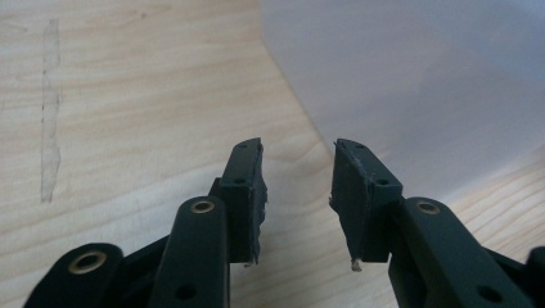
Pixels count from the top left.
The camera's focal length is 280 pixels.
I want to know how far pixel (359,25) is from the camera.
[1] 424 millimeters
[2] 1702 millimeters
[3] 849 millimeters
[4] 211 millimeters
4
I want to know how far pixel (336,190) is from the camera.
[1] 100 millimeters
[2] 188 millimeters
1
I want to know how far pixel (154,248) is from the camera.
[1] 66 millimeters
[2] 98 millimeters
1
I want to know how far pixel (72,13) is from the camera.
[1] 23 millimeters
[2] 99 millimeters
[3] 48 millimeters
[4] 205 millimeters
4
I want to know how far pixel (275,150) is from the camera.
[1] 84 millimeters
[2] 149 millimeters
2
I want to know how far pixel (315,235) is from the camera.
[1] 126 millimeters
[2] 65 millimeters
1
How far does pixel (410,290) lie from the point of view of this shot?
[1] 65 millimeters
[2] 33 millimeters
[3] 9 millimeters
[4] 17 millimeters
1
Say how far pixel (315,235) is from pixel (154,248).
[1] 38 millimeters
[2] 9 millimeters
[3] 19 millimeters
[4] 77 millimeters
4
